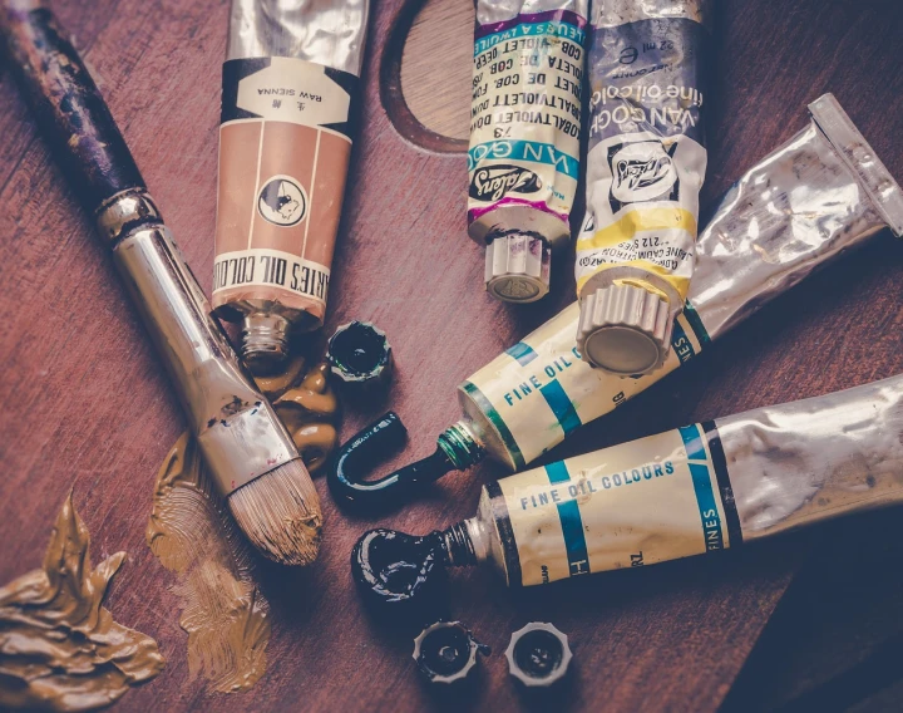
Say the depth of the metal ferrule @ column 195, row 347.
a) 0.260 m
b) 0.083 m
c) 0.147 m
a
Along the viewing direction, how far away is the tube screw thread @ column 265, row 342?
a) 0.179 m
b) 0.261 m
b
Looking at this photo, what's the depth of the surface at column 503, row 144?
a) 0.149 m
b) 0.259 m
b
